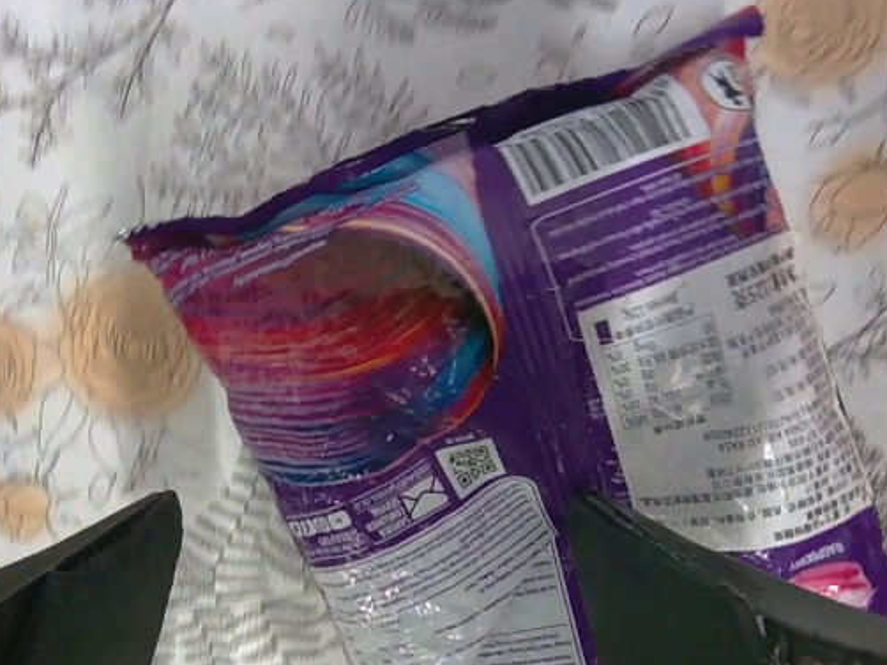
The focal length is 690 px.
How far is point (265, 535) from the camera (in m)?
0.184
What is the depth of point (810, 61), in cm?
15.2
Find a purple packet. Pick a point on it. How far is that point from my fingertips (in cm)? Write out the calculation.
Where the fingertips would meet: pixel (368, 502), depth ~ 14.9 cm
Purple packet: pixel (534, 301), depth ~ 13.0 cm
Ahead = object depth - fingertip depth = 13.0 - 14.9 = -1.9 cm
Right of the fingertips ~ 3.1 cm
Down from the fingertips ~ -4.0 cm
Straight-line distance = sqrt(ahead**2 + right**2 + down**2) = sqrt((-1.9)**2 + 3.1**2 + (-4.0)**2) = 5.4 cm
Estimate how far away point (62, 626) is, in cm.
9.5
